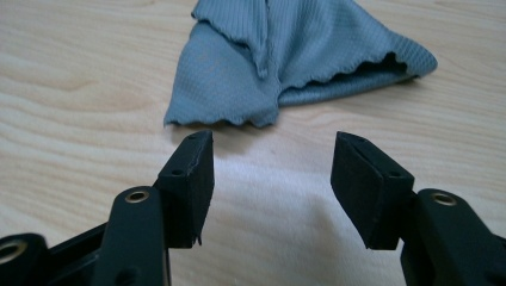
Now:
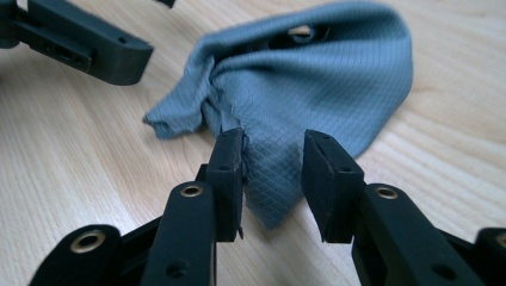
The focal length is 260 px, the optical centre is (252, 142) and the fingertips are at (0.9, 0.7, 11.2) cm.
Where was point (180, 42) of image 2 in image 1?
out of view
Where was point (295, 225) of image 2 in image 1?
out of view
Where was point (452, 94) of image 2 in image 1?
[105, 81]
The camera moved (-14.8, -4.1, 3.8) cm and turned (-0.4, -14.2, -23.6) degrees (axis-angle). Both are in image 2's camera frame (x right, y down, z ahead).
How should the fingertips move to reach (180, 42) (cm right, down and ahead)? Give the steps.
In image 1: out of view, so can't triangulate
Depth ~ 19.4 cm
Right of the camera = (x - centre x) * depth / focal length = (180 - 252) * 19.4 / 260 = -5.4 cm
Down from the camera = (y - centre y) * depth / focal length = (42 - 142) * 19.4 / 260 = -7.5 cm
From the fingertips = (right, down, depth) - fingertips = (-5.4, -7.5, 19.4) - (0.9, 0.7, 11.2) = (-6.3, -8.2, 8.2) cm
Between the fingers? no
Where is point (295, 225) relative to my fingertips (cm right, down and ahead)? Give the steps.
In image 1: out of view, so can't triangulate
Depth ~ 11.2 cm
Right of the camera = (x - centre x) * depth / focal length = (295 - 252) * 11.2 / 260 = 1.9 cm
Down from the camera = (y - centre y) * depth / focal length = (225 - 142) * 11.2 / 260 = 3.6 cm
From the fingertips = (right, down, depth) - fingertips = (1.9, 3.6, 11.2) - (0.9, 0.7, 11.2) = (1.0, 2.9, 0.0) cm
Between the fingers? no
